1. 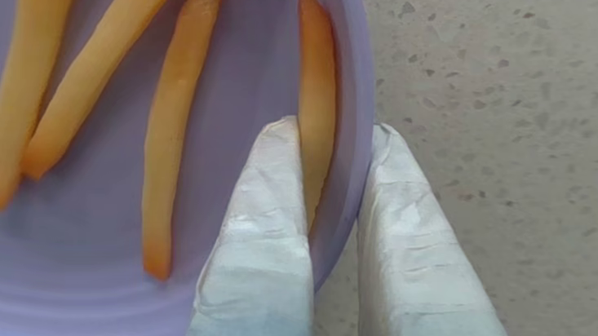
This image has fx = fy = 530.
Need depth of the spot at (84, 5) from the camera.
approximately 14.3 centimeters
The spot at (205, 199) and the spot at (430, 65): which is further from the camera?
the spot at (205, 199)
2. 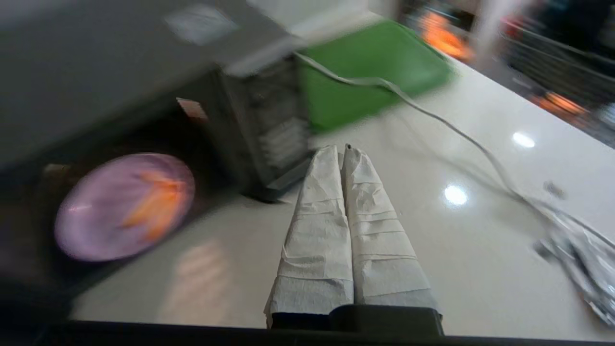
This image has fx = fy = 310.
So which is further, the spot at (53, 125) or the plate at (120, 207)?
the plate at (120, 207)
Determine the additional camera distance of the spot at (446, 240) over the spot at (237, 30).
approximately 12.2 centimeters
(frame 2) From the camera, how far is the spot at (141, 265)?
approximately 53.4 centimeters
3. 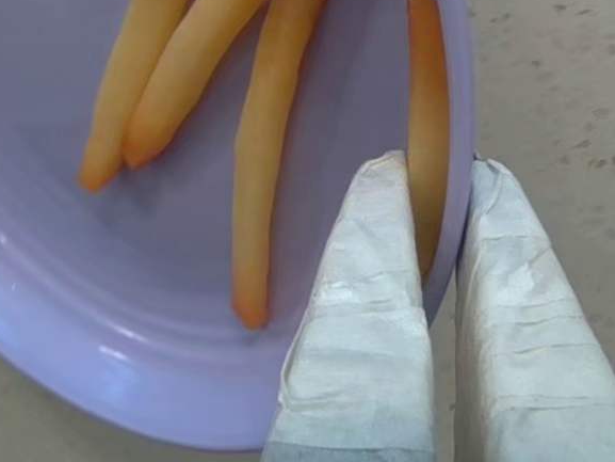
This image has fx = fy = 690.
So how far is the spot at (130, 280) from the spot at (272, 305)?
approximately 5.2 centimeters
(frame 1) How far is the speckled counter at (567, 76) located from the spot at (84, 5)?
approximately 13.4 centimeters
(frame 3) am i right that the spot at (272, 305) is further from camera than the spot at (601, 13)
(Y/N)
Y
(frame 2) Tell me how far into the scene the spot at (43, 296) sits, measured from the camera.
approximately 42.0 centimeters
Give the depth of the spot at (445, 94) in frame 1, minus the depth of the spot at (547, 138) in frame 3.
-4.0 centimeters
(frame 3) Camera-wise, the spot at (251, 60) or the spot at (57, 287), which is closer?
the spot at (251, 60)
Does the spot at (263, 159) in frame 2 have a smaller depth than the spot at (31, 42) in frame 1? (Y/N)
N
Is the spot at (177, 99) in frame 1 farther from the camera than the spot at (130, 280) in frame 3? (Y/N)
N
